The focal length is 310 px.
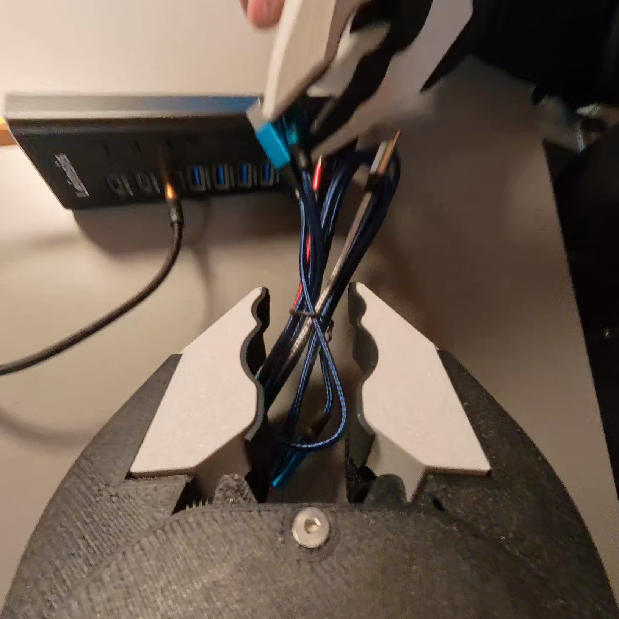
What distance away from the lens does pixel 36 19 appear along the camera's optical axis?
0.211 m

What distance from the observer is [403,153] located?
0.249m

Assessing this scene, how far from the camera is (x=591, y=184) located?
0.863ft

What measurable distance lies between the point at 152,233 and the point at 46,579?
6.57 inches

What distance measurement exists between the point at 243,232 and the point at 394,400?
0.494 ft

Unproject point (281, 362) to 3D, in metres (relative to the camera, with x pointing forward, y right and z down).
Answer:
(0.132, -0.012, 0.023)

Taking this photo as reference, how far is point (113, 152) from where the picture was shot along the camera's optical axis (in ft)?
0.480

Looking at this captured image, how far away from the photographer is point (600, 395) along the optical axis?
21.9cm

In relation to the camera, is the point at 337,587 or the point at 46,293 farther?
the point at 46,293

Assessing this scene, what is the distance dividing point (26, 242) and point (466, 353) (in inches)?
10.38

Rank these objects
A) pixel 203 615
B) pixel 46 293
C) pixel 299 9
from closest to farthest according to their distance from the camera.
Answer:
pixel 203 615 < pixel 299 9 < pixel 46 293

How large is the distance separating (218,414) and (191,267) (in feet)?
0.411

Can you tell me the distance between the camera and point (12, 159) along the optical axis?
0.176 m

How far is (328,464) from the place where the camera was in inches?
6.27

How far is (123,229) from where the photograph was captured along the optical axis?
0.177 metres

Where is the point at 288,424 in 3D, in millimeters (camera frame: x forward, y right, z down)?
(139, -10, 53)

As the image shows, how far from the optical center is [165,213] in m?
0.186

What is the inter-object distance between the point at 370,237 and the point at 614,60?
33.5 centimetres

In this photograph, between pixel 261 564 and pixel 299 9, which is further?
pixel 299 9

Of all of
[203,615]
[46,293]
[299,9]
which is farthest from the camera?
[46,293]

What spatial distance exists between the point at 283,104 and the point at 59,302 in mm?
145

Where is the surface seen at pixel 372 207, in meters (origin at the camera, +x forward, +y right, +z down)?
(0.141, 0.028, -0.046)
